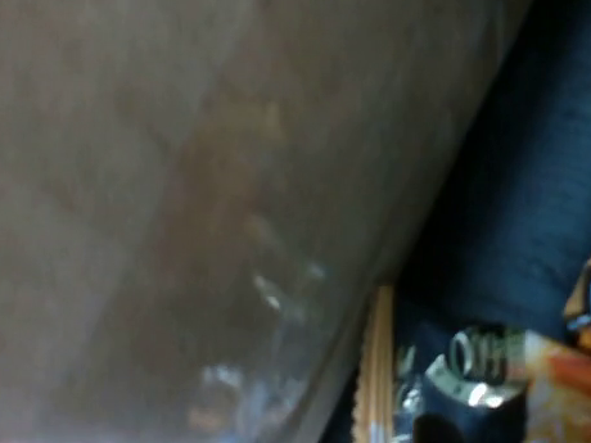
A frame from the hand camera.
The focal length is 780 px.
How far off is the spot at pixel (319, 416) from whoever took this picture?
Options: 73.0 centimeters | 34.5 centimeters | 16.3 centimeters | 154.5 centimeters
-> 16.3 centimeters
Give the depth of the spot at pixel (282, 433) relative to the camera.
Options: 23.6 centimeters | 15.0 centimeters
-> 15.0 centimeters
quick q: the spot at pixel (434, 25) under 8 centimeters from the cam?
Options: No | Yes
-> No
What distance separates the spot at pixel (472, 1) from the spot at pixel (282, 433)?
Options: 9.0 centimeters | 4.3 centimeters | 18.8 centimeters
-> 9.0 centimeters
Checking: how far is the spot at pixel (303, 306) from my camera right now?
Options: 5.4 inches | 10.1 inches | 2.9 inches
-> 5.4 inches
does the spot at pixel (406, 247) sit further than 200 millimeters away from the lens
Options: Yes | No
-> No
